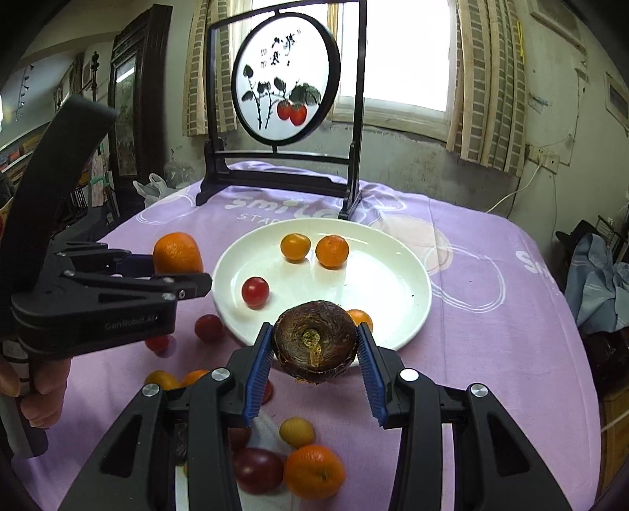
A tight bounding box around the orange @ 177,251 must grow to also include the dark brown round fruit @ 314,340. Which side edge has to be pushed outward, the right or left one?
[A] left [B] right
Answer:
[B]
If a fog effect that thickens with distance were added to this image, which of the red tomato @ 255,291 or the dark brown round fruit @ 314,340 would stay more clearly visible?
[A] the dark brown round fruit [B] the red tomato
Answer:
[A]
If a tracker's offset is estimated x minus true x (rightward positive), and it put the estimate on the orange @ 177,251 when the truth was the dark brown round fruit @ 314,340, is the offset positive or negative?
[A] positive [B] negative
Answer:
[B]
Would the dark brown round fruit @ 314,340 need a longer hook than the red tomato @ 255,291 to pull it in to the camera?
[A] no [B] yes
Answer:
[A]
